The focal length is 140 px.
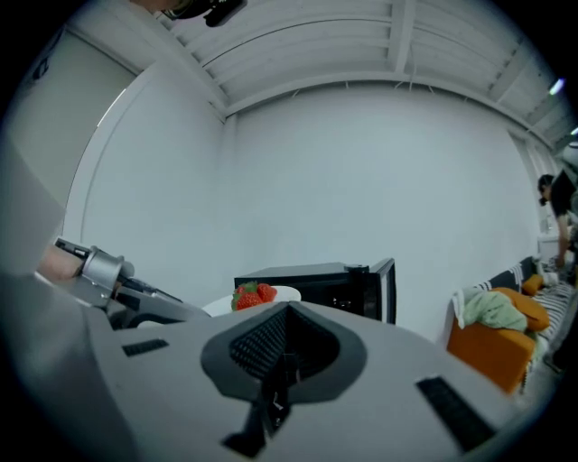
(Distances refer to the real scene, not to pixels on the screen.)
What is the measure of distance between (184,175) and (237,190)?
0.438 meters

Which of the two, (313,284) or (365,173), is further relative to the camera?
(365,173)

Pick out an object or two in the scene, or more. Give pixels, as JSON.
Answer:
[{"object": "orange sofa", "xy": [491, 347]}]

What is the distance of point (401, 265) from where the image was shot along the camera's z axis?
2.427ft

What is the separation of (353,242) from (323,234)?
203mm

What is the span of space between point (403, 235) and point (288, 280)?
862mm

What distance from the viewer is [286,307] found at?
102 mm

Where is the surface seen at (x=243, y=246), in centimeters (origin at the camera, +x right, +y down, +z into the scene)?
(-36.0, 10.8, 102.5)

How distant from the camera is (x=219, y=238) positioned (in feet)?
3.558

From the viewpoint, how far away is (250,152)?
1.127 meters

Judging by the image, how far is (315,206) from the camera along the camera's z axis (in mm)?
927

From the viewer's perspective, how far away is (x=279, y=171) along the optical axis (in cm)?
102.5

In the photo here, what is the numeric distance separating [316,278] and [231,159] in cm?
129.5

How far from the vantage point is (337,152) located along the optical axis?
3.042 feet

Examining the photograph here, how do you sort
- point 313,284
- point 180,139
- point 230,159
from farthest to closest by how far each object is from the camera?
point 230,159
point 180,139
point 313,284

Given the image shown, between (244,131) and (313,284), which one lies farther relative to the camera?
(244,131)

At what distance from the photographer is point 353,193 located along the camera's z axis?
0.870 meters

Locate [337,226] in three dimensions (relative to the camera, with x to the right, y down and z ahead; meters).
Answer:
(0.315, -0.046, 0.878)
